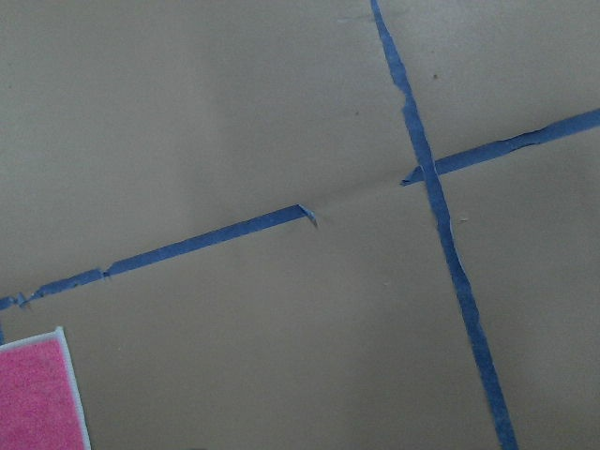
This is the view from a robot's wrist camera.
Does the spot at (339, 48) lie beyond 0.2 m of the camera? Yes.
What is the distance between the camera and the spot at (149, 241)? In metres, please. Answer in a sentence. In camera coordinates, the spot at (149, 241) has a depth of 0.348 m.
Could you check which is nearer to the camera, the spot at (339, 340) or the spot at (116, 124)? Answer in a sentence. Depth-wise, of the spot at (339, 340) and the spot at (116, 124), the nearer is the spot at (339, 340).
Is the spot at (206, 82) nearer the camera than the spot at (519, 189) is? No.
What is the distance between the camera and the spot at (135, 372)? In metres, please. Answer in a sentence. From the lens, the spot at (135, 372) is about 0.351 m away.
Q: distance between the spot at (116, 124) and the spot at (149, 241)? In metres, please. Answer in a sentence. Between the spot at (116, 124) and the spot at (149, 241), the distance is 0.102 m.
